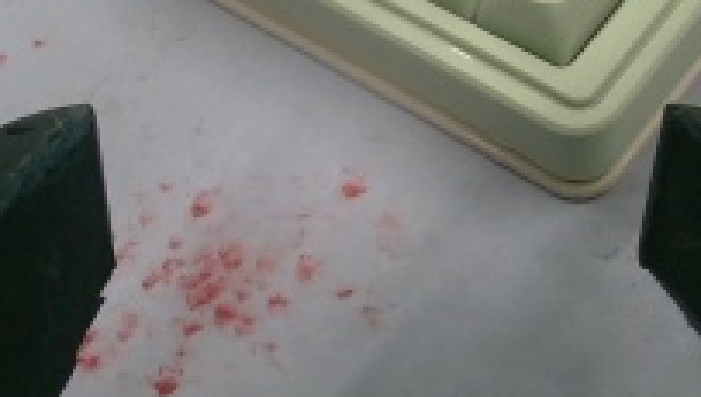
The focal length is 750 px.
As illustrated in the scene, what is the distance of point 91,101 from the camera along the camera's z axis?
17.7 cm

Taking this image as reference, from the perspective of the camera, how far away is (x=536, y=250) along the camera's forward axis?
129 mm

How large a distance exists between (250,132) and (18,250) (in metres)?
0.083

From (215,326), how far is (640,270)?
0.247ft

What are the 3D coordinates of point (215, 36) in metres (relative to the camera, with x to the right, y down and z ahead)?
(-0.032, -0.038, 0.175)

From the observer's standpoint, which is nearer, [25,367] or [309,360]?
[25,367]

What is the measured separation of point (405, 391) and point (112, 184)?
80 mm

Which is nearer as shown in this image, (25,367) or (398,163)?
(25,367)

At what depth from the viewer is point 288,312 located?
0.137 metres

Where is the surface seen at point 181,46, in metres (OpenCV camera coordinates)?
(-0.040, -0.036, 0.177)

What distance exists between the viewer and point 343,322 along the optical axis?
0.435 feet

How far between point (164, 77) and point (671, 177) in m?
0.117

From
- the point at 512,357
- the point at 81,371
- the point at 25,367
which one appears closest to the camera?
the point at 25,367

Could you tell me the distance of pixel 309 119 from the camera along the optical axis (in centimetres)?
15.6

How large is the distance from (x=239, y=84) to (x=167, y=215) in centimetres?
3.4

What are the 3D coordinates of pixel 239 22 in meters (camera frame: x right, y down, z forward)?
(-0.026, -0.041, 0.175)

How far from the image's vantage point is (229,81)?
6.57 inches

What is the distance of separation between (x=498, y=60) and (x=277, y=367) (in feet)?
0.212

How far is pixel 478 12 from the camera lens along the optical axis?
0.417 ft

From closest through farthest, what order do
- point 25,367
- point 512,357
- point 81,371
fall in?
point 25,367, point 512,357, point 81,371

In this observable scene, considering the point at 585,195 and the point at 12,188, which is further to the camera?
the point at 585,195

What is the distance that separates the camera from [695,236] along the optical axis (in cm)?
9.2

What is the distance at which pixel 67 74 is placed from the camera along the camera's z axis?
0.183 m
